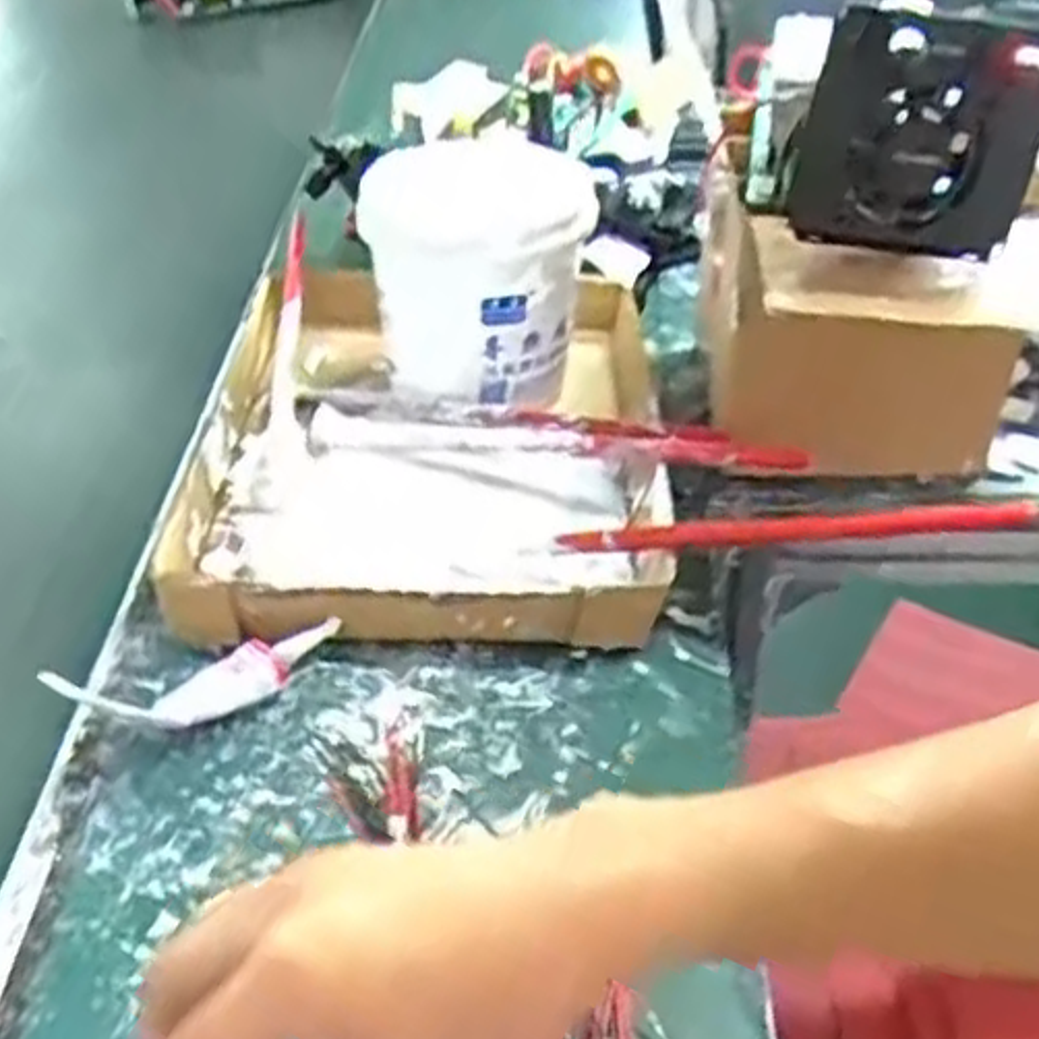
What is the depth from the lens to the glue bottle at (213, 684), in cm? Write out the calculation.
Edges: (37, 678), (340, 621)
Physical span across the line of sight ~ 13.3 cm
Span in the image = sqrt((340 - 37)**2 + (678 - 621)**2) = 308 px
Focal length ~ 1230 px
Depth = focal length * physical span / span in the image = 1230 * 13.3 / 308 = 53.1 cm
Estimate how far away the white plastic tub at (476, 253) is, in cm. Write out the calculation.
Edges: (488, 131), (488, 405)
Physical span across the line of sight ~ 15.5 cm
Span in the image = 405 - 131 = 274 px
Depth = focal length * physical span / span in the image = 1230 * 15.5 / 274 = 69.6 cm
